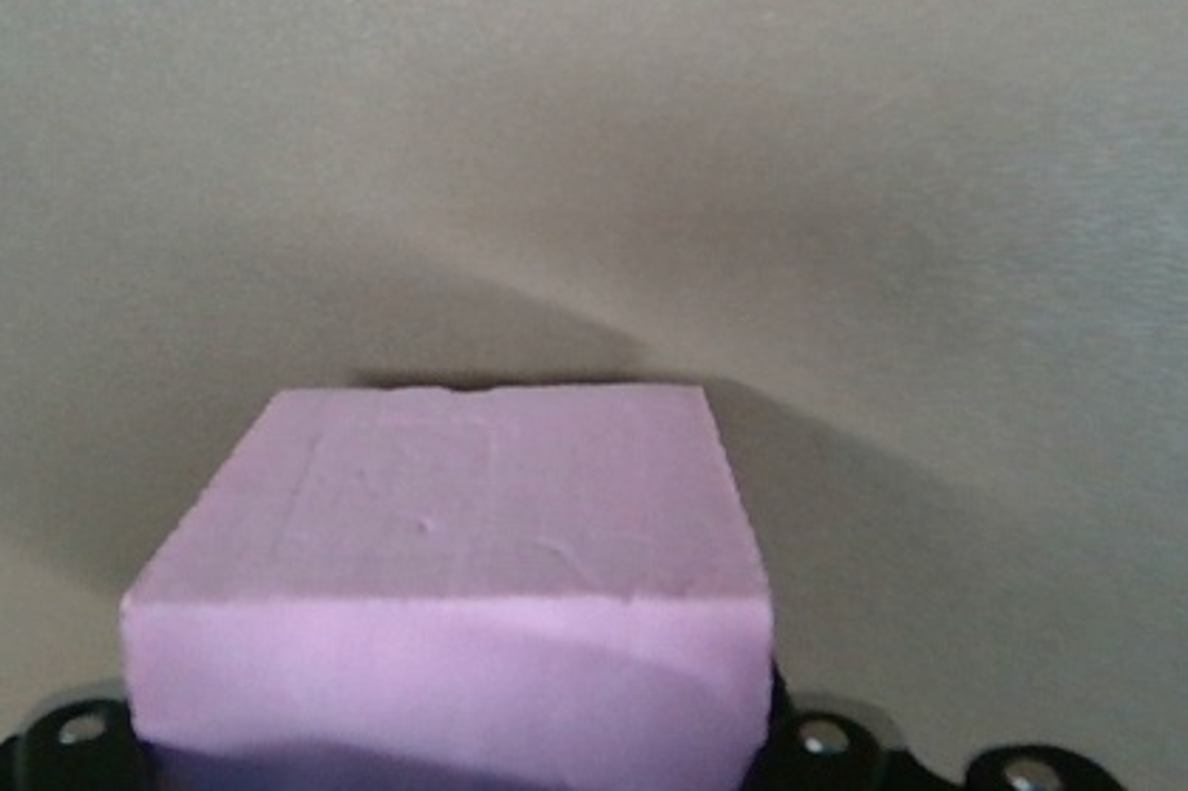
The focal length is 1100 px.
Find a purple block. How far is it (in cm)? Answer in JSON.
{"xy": [449, 636], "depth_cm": 10.6}
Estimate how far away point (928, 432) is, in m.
0.172
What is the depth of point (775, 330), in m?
0.171
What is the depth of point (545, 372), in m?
0.176
